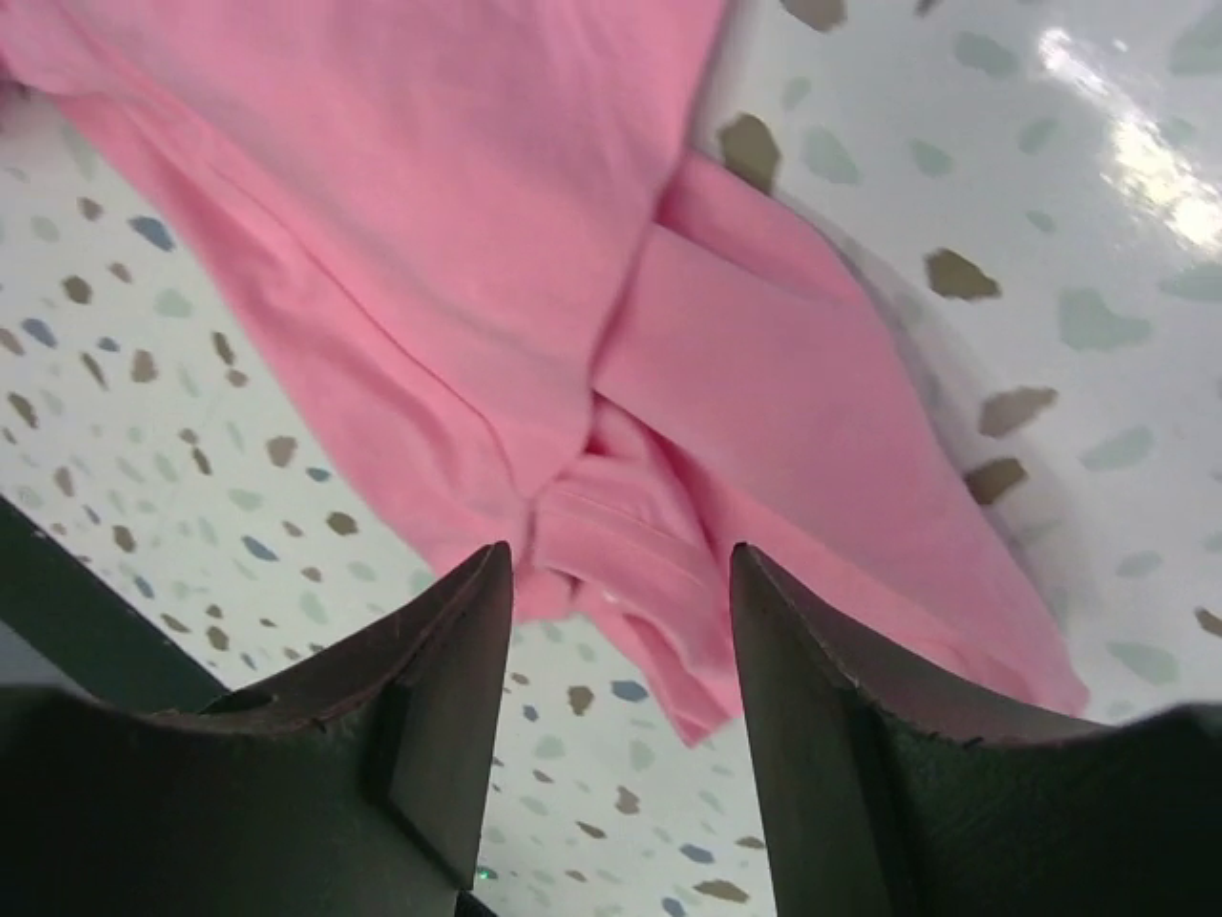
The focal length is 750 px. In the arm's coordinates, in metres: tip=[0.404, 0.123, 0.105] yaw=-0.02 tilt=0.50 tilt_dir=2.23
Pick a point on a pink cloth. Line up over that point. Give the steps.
Pink cloth: pixel (554, 339)
Going straight down, the gripper lands at: (694, 436)
Error right in the picture: about -0.038 m
Error up in the picture: about 0.022 m
Picture right, in the arm's axes = (cos(yaw), sin(yaw)) = (cos(-0.02), sin(-0.02)) = (1.000, -0.020)
Picture up, in the arm's axes = (-sin(yaw), cos(yaw)) = (0.020, 1.000)
Move = error right * picture right + error up * picture up = -0.038 * (1.000, -0.020) + 0.022 * (0.020, 1.000) = (-0.038, 0.023) m
Goal = tip + move = (0.404, 0.123) + (-0.038, 0.023) = (0.366, 0.146) m
Length of the move = sqrt((-0.038)^2 + 0.023^2) = 0.044 m
Lined up before the move (within 0.02 m)? 0.044 >= 0.02, so no
